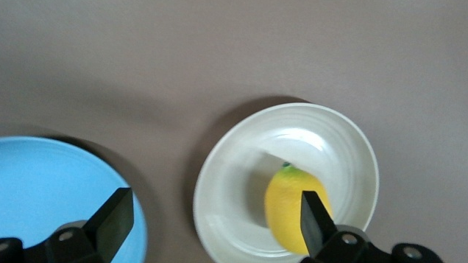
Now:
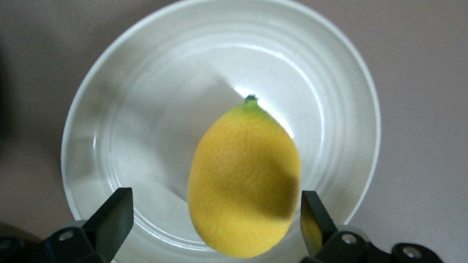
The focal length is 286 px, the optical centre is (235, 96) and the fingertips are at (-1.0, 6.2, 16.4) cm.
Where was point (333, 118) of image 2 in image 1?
[346, 161]
